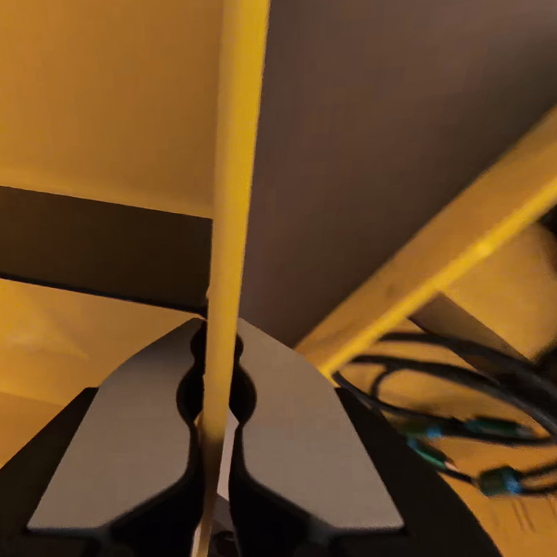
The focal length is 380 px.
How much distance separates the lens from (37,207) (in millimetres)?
140

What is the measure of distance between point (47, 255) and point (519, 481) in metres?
0.316

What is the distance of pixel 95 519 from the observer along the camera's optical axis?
0.054 m

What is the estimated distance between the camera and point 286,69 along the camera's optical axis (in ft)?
0.813

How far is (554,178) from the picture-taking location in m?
0.162

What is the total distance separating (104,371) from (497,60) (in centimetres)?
25.9

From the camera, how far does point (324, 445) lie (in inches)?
3.03

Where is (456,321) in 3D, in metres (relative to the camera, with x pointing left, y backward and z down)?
(-0.116, -0.277, 0.034)

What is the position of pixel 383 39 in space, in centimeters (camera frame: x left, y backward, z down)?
(-5.0, -23.6, -11.9)

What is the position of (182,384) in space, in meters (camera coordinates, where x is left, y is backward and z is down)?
(0.025, -0.091, 0.028)

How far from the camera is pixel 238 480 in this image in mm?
66

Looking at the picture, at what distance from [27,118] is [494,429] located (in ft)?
1.105

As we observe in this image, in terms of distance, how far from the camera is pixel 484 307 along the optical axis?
0.286 metres

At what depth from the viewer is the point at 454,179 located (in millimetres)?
258

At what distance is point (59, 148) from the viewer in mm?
153
